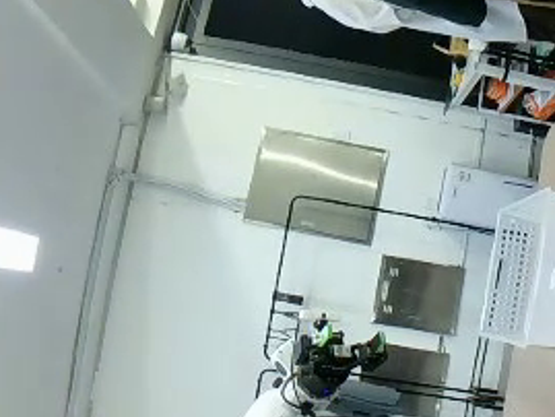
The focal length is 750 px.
Q1. For this photo, is the spot at (x=525, y=23) or the spot at (x=184, y=325) closer to the camera?
A1. The spot at (x=525, y=23).

Q2. depth of the spot at (x=533, y=180)
Roughly is fine.
A2. 4.2 m.

Q3. what depth is the spot at (x=415, y=11) at
Roughly is fine.
A3. 2.2 m.

Q4. Could you check which is nearer to the camera, the spot at (x=44, y=46) or the spot at (x=281, y=329)?
A4. The spot at (x=44, y=46).

Q5. Any idea how far the spot at (x=281, y=329) is from the spot at (x=533, y=180)? Roughly is fine.
A5. 1.7 m.

Q6. What's the z-distance of the spot at (x=459, y=232) from the camera? Roughly is fine.
A6. 4.2 m.

